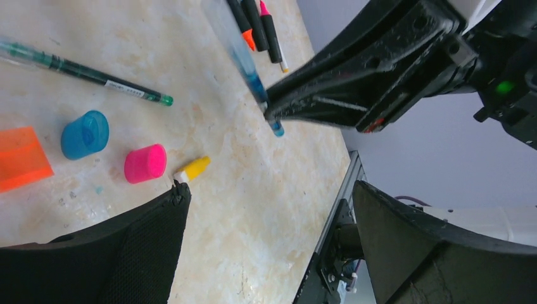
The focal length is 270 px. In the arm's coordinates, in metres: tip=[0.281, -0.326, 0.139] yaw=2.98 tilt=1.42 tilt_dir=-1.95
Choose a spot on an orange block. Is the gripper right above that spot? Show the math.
Orange block: pixel (25, 166)
Going straight down, the gripper lands at: (142, 214)
Error right in the picture ≈ -0.083 m
Error up in the picture ≈ 0.010 m
Picture right, in the arm's axes = (cos(yaw), sin(yaw)) = (cos(2.98), sin(2.98)) = (-0.987, 0.161)
Picture up, in the arm's axes = (-sin(yaw), cos(yaw)) = (-0.161, -0.987)
Move = error right × picture right + error up × picture up = -0.083 × (-0.987, 0.161) + 0.010 × (-0.161, -0.987) = (0.080, -0.023) m
Target = tip + move = (0.281, -0.326) + (0.080, -0.023) = (0.361, -0.349) m
Length of the move = √(0.080² + (-0.023)²) = 0.083 m
Lined up (within 0.02 m)? 0.083 ≥ 0.02, so no
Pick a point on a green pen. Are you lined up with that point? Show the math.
Green pen: pixel (21, 54)
Going straight down, the gripper lands at: (142, 214)
Error right in the picture ≈ -0.104 m
Error up in the picture ≈ 0.077 m
Picture right, in the arm's axes = (cos(yaw), sin(yaw)) = (cos(2.98), sin(2.98)) = (-0.987, 0.161)
Picture up, in the arm's axes = (-sin(yaw), cos(yaw)) = (-0.161, -0.987)
Move = error right × picture right + error up × picture up = -0.104 × (-0.987, 0.161) + 0.077 × (-0.161, -0.987) = (0.090, -0.093) m
Target = tip + move = (0.281, -0.326) + (0.090, -0.093) = (0.371, -0.419) m
Length of the move = √(0.090² + (-0.093)²) = 0.129 m
Lined up (within 0.02 m)? 0.129 ≥ 0.02, so no
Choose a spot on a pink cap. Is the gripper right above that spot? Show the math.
Pink cap: pixel (146, 159)
Going straight down, the gripper lands at: (142, 214)
Error right in the picture ≈ -0.022 m
Error up in the picture ≈ 0.032 m
Picture right, in the arm's axes = (cos(yaw), sin(yaw)) = (cos(2.98), sin(2.98)) = (-0.987, 0.161)
Picture up, in the arm's axes = (-sin(yaw), cos(yaw)) = (-0.161, -0.987)
Move = error right × picture right + error up × picture up = -0.022 × (-0.987, 0.161) + 0.032 × (-0.161, -0.987) = (0.017, -0.035) m
Target = tip + move = (0.281, -0.326) + (0.017, -0.035) = (0.298, -0.361) m
Length of the move = √(0.017² + (-0.035)²) = 0.039 m
Lined up (within 0.02 m)? 0.039 ≥ 0.02, so no
